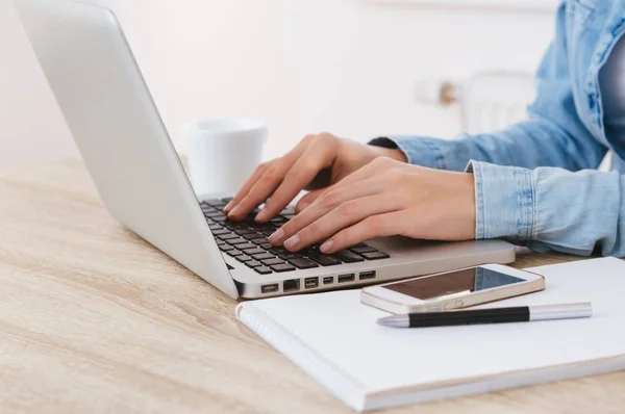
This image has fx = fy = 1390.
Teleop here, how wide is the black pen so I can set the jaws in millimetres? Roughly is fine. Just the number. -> 9
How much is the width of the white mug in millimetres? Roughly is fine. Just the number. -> 84
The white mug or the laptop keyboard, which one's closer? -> laptop keyboard
